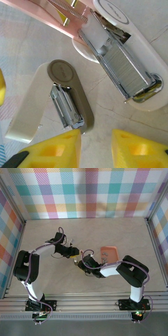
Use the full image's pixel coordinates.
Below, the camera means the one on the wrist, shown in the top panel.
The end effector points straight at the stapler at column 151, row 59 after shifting 0.027 metres to the right and 0.054 metres up.
